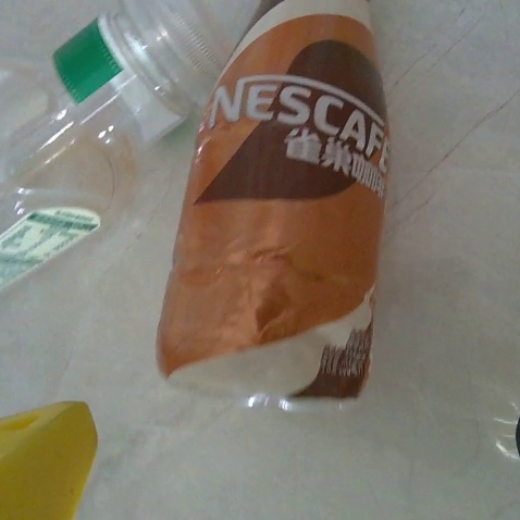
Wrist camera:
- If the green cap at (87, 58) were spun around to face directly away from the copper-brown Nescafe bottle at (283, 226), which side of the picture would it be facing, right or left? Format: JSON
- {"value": "left"}
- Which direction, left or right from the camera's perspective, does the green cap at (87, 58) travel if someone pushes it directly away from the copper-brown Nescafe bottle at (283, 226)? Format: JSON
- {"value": "left"}
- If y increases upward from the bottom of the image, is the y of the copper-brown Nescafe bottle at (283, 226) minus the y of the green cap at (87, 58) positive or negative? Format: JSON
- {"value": "negative"}
